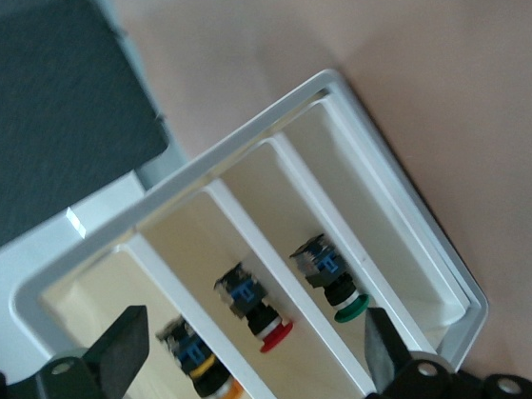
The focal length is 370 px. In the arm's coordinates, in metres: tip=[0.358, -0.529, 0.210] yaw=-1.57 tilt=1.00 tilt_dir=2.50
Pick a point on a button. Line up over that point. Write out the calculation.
Button: pixel (206, 374)
Where the gripper would land: (464, 110)
Offset right in the picture ~ -0.048 m
Offset up in the picture ~ -0.137 m
Picture right, in the arm's axes = (cos(yaw), sin(yaw)) = (cos(-1.57), sin(-1.57)) = (0.001, -1.000)
Picture up, in the arm's axes = (-sin(yaw), cos(yaw)) = (1.000, 0.001)
Move = offset right * picture right + offset up * picture up = -0.048 * (0.001, -1.000) + (-0.137) * (1.000, 0.001) = (-0.137, 0.048) m
Goal = tip + move = (0.358, -0.529) + (-0.137, 0.048) = (0.221, -0.481) m
Length of the move = sqrt((-0.137)**2 + 0.048**2) = 0.145 m
Already lined up (within 0.02 m)? 0.145 >= 0.02, so no
